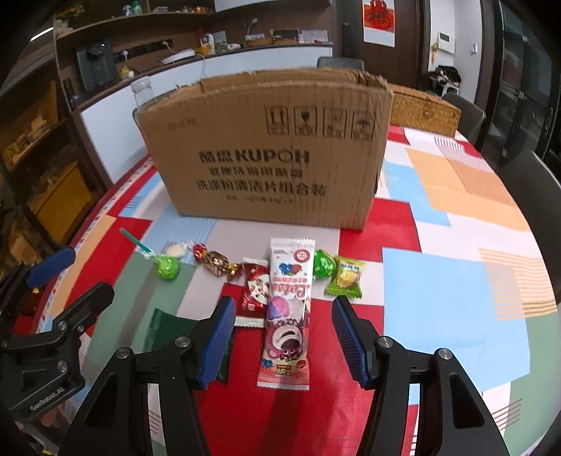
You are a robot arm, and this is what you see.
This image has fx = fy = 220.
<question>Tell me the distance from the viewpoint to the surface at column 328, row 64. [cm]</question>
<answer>120.1 cm</answer>
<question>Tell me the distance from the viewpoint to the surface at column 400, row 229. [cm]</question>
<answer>22.6 cm</answer>
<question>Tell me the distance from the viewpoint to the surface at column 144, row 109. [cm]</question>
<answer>15.6 cm</answer>
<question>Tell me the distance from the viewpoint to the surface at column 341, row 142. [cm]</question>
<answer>14.9 cm</answer>
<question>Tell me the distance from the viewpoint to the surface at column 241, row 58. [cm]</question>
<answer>141.7 cm</answer>
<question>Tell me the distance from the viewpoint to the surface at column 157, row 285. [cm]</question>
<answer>20.2 cm</answer>
